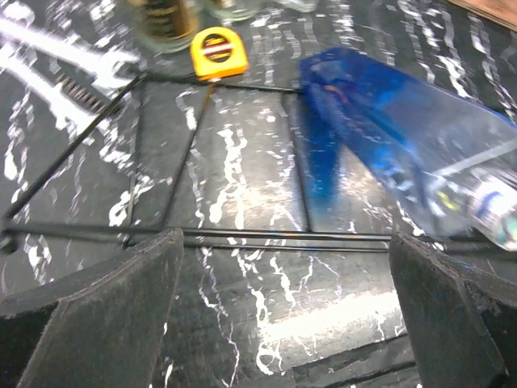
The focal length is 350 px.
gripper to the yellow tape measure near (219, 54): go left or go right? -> Left
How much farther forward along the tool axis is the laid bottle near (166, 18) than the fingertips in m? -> 0.289 m
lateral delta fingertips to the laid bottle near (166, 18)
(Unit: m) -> 0.125 m left
